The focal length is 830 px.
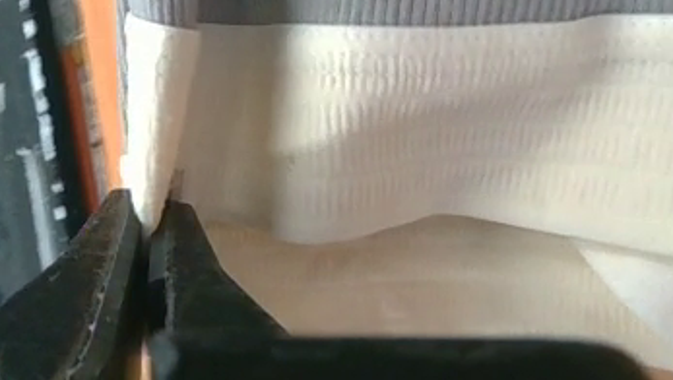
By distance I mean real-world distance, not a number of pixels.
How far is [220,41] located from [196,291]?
60 millimetres

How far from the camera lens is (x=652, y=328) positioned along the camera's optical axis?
0.528 ft

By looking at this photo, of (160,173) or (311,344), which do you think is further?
(160,173)

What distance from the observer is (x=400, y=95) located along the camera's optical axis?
14.5cm

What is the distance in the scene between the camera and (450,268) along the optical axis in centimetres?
17.0

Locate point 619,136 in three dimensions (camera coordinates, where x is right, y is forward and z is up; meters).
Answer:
(0.046, 0.148, 0.009)

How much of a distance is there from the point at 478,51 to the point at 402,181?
2.7 centimetres

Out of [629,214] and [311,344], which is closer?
[311,344]

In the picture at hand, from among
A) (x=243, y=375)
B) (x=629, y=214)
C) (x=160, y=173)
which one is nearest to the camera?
(x=243, y=375)

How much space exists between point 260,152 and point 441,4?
4.1 centimetres

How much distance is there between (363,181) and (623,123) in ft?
0.14

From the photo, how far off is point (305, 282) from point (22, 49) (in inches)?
7.74

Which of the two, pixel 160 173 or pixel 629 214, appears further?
pixel 629 214

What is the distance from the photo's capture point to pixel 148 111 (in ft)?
0.42

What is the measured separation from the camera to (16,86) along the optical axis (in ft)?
1.02

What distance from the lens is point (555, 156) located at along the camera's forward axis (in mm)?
153

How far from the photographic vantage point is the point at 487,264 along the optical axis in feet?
0.56

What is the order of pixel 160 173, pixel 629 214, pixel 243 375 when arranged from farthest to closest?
pixel 629 214 → pixel 160 173 → pixel 243 375

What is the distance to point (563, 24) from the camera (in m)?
0.14

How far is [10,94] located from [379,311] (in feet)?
0.69

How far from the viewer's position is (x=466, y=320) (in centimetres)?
17.1

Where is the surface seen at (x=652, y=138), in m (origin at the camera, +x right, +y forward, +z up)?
(0.050, 0.146, 0.009)

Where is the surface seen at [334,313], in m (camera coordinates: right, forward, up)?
(-0.001, 0.164, -0.023)
